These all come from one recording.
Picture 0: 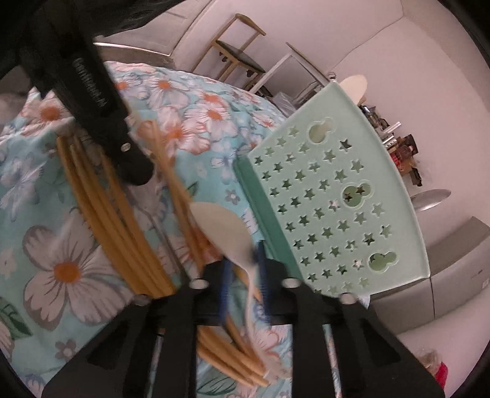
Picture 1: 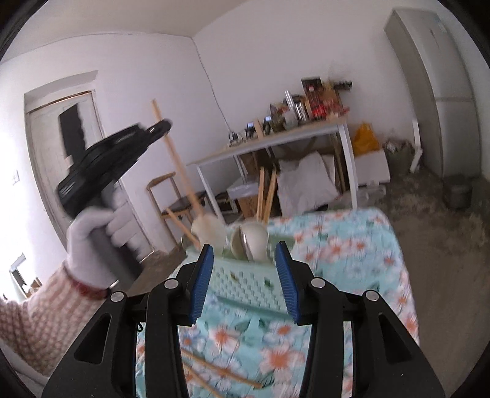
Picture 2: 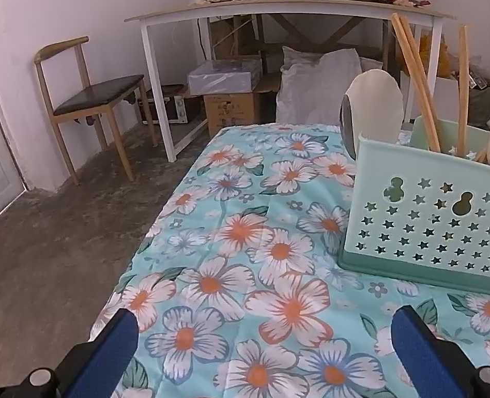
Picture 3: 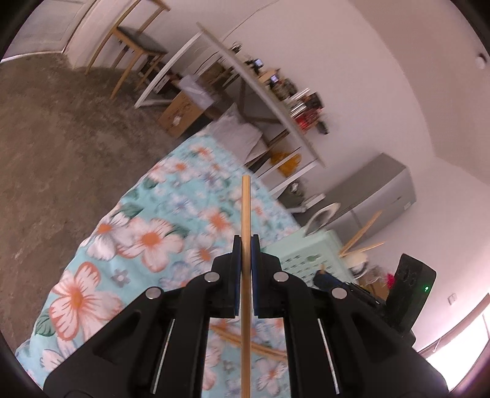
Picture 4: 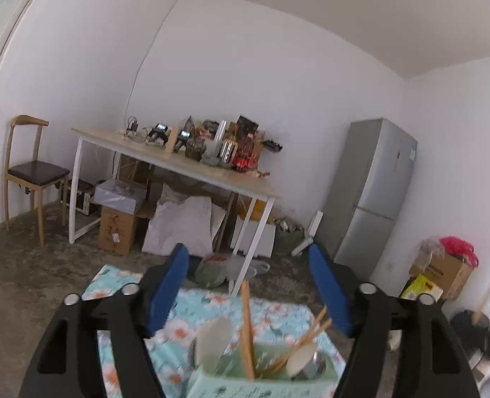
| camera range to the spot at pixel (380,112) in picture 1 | 145.2 centimetres |
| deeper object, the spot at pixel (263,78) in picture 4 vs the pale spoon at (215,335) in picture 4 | The spot at pixel (263,78) in picture 4 |
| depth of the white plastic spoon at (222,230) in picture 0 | 11.9 centimetres |
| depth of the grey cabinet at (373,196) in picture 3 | 176.8 centimetres |
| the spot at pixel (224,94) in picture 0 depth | 27.1 centimetres |
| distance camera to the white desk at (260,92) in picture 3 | 94.4 centimetres |
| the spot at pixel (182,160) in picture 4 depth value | 110.4 centimetres |
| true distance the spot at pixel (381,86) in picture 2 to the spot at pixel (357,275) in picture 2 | 17.5 centimetres |
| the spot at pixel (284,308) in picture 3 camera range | 6.8 centimetres |
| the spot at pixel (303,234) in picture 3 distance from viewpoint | 29.3 centimetres |
